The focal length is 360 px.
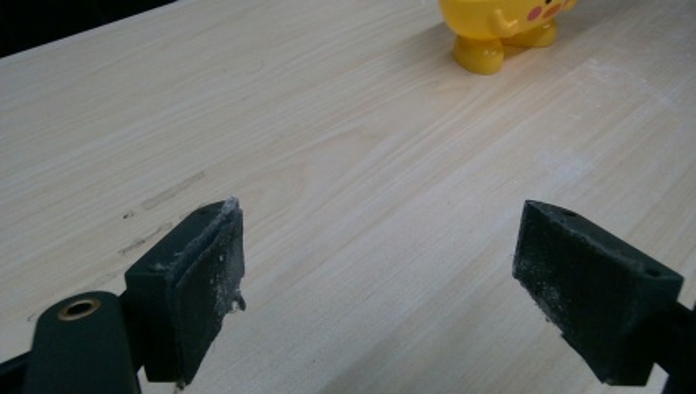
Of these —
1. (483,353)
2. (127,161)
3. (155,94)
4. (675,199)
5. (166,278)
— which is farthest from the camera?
(155,94)

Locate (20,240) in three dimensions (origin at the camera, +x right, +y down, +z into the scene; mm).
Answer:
(-190, 25, 204)

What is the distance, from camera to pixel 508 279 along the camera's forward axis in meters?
0.17

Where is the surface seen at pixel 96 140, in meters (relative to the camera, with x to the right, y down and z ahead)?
(-0.185, -0.042, 0.259)

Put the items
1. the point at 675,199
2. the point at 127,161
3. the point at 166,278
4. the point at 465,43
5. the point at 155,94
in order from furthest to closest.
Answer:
the point at 155,94
the point at 465,43
the point at 127,161
the point at 675,199
the point at 166,278

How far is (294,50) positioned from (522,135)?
207 millimetres

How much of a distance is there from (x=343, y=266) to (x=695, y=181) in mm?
196

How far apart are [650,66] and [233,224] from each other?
32.3cm

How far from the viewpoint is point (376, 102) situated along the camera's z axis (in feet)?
0.85

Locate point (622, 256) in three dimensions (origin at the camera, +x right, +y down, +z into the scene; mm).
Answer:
(52, 11, 68)

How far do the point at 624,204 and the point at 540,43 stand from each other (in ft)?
0.53

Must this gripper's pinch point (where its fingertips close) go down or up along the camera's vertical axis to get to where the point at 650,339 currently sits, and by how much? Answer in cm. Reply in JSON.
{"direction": "down", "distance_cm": 1.9}

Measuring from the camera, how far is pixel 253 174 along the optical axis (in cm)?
22.3

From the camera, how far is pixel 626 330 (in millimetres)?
66

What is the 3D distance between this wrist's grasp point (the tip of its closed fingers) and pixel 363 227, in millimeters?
79

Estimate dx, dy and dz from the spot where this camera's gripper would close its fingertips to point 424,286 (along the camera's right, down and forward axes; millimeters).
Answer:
(26, 35, 54)

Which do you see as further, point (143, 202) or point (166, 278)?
point (143, 202)

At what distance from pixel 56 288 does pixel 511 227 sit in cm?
23.7

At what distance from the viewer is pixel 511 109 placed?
24.3cm

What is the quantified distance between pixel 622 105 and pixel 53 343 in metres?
0.30

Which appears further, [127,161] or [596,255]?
[127,161]

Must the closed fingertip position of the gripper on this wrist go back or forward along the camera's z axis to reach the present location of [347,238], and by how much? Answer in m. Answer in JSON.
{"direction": "forward", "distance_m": 0.074}

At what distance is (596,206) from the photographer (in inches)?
7.42

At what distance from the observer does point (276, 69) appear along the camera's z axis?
11.81 inches

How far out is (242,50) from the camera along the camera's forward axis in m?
0.33

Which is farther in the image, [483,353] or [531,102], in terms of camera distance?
[531,102]

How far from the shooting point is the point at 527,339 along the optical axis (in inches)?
5.87
